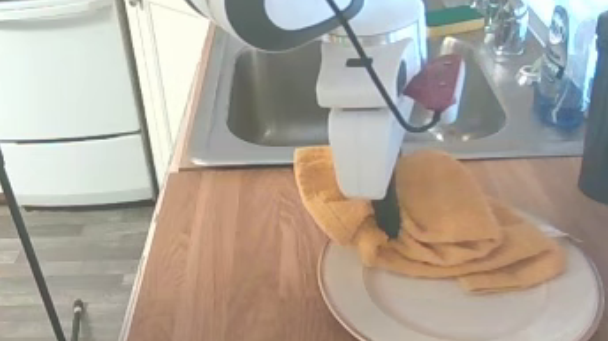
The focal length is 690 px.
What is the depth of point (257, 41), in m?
0.52
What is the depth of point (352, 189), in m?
0.57
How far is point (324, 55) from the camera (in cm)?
57.9
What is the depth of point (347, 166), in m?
0.56
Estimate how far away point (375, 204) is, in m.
0.67
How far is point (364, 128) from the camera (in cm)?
54.4
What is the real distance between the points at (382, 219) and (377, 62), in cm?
19.0
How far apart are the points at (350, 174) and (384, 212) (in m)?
0.13
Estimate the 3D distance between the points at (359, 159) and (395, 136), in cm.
7.2
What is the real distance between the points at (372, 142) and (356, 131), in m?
0.01
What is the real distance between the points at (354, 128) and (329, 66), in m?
0.06
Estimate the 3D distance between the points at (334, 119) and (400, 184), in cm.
15.8
